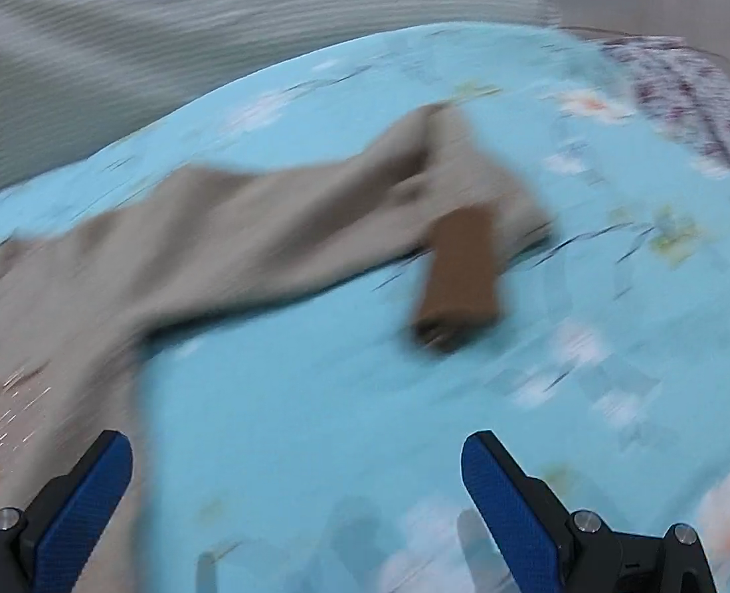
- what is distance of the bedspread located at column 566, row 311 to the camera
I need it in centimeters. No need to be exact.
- About 19cm
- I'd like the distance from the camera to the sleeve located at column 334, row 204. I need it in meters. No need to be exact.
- About 0.24m
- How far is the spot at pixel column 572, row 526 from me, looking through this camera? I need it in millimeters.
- About 69mm
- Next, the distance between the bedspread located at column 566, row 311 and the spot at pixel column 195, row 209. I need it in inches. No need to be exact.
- About 9in
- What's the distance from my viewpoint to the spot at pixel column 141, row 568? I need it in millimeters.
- About 130mm
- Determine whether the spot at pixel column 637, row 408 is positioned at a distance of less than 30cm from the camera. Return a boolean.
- True
